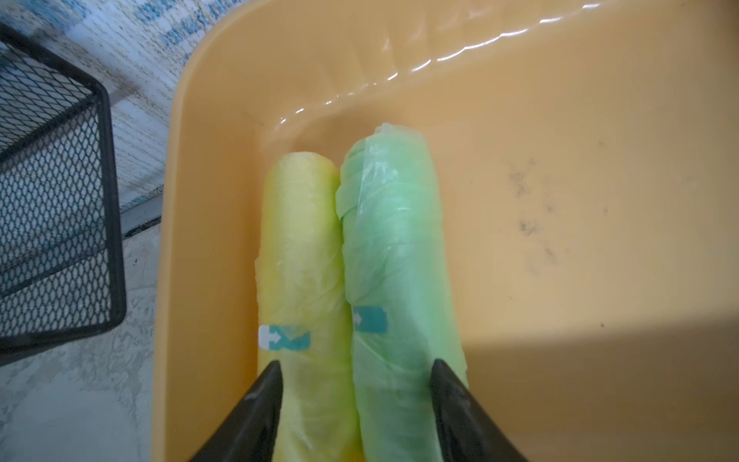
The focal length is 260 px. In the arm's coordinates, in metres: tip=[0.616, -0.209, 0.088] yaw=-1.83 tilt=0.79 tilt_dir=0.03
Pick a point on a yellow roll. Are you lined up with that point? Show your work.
Yellow roll: at (304, 308)
Going straight down, the gripper lands at: (357, 370)
Gap right in the picture ≈ -0.019 m
Gap up in the picture ≈ 0.021 m
Picture right, in the arm's axes = (cos(yaw), sin(yaw)) = (cos(-1.83), sin(-1.83)) = (-0.256, -0.967)
Picture up, in the arm's axes = (-sin(yaw), cos(yaw)) = (0.967, -0.256)
Move = gap right * picture right + gap up * picture up = -0.019 * (-0.256, -0.967) + 0.021 * (0.967, -0.256) = (0.025, 0.013) m
Goal = tip + move = (0.616, -0.209) + (0.025, 0.013) = (0.641, -0.196) m
Distance to move = sqrt(0.025^2 + 0.013^2) = 0.028 m
Lined up (within 0.02 m)? 0.028 >= 0.02, so no
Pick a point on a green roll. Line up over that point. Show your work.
Green roll: at (388, 201)
Going straight down, the gripper lands at: (357, 370)
Gap right in the picture ≈ 0.015 m
Gap up in the picture ≈ 0.057 m
Picture right, in the arm's axes = (cos(yaw), sin(yaw)) = (cos(-1.83), sin(-1.83)) = (-0.256, -0.967)
Picture up, in the arm's axes = (-sin(yaw), cos(yaw)) = (0.967, -0.256)
Move = gap right * picture right + gap up * picture up = 0.015 * (-0.256, -0.967) + 0.057 * (0.967, -0.256) = (0.051, -0.029) m
Goal = tip + move = (0.616, -0.209) + (0.051, -0.029) = (0.667, -0.238) m
Distance to move = sqrt(0.051^2 + (-0.029)^2) = 0.059 m
Already lined up (within 0.02 m)? 0.059 >= 0.02, so no
